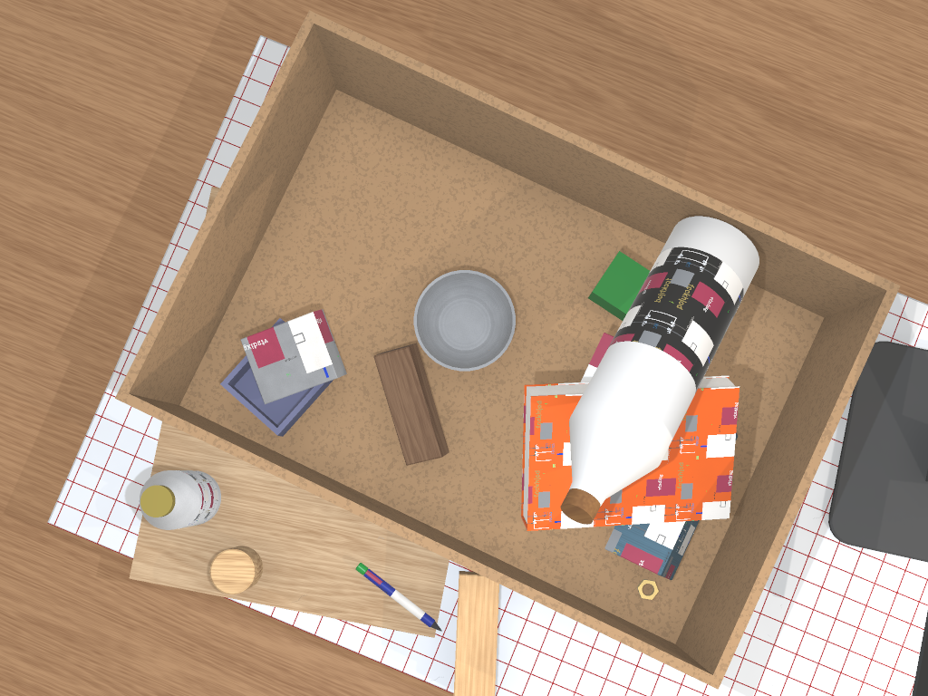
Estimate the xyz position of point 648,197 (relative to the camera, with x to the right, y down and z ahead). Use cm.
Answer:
(17.8, -14.5, 129.9)

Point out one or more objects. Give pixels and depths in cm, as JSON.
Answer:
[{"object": "bowl", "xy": [464, 320], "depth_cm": 144.1}, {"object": "block", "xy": [619, 285], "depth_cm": 139.6}]

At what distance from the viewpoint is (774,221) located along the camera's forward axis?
2.073 m

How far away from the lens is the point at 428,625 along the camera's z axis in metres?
1.411

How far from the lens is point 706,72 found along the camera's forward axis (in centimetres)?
209.5

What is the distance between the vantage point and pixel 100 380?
205.3cm

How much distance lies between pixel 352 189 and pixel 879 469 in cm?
63.5

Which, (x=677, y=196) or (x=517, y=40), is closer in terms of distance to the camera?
(x=677, y=196)

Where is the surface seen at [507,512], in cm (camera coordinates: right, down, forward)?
(4.6, 17.4, 142.6)

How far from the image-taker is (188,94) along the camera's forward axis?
82.41 inches

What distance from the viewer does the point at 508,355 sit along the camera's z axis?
144.1 cm

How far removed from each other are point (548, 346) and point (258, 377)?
0.308 meters

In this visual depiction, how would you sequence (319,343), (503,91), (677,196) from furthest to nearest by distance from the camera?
1. (503,91)
2. (319,343)
3. (677,196)

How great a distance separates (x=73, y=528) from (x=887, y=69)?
140.7 cm

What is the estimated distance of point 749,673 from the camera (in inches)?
55.65

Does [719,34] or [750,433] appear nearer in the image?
[750,433]

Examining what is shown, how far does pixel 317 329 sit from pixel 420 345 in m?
0.111

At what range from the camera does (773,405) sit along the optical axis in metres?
1.436
